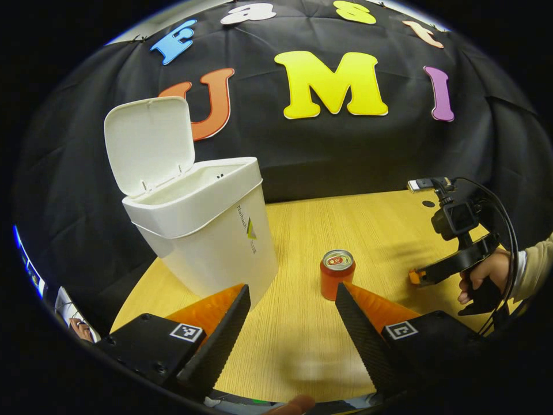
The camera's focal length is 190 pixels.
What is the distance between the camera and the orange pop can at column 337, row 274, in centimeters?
25.7cm.
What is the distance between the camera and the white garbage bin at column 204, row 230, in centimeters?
20.1cm.
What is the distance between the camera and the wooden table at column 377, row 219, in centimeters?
50.0cm.
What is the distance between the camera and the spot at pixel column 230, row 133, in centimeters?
52.7cm.
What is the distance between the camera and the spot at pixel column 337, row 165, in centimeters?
56.7cm.
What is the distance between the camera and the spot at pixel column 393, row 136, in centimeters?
48.5cm.
